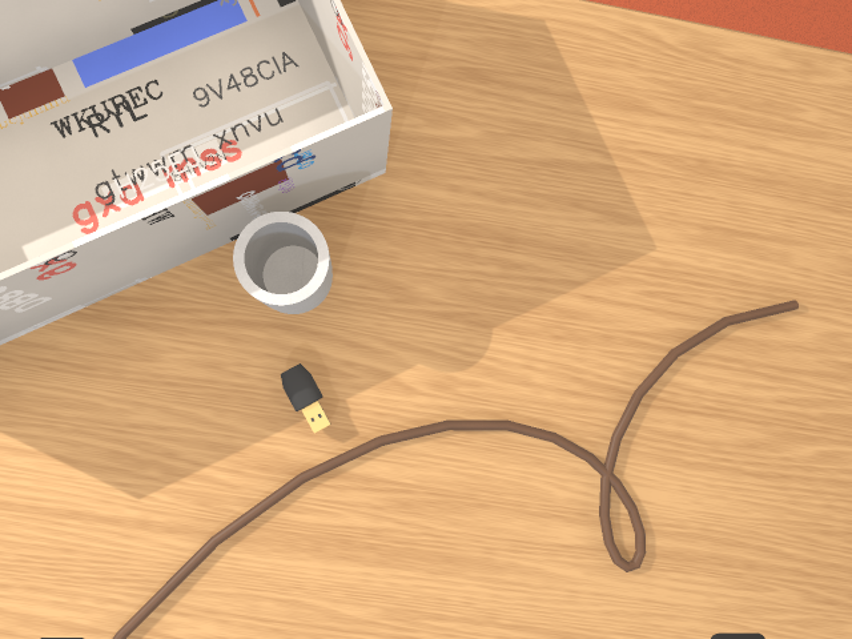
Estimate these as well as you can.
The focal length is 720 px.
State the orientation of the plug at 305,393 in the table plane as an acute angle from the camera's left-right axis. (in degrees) 61
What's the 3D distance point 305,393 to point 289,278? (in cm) 5.3
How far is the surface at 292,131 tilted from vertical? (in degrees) 90
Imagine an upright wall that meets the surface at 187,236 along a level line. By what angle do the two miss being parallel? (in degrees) 0
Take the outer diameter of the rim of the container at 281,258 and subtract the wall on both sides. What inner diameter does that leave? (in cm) 2.8
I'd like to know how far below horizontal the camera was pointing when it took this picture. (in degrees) 83
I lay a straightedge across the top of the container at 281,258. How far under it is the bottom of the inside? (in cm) 4.8
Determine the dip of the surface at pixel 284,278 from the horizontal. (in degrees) 0
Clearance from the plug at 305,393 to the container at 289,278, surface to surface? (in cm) 2.2
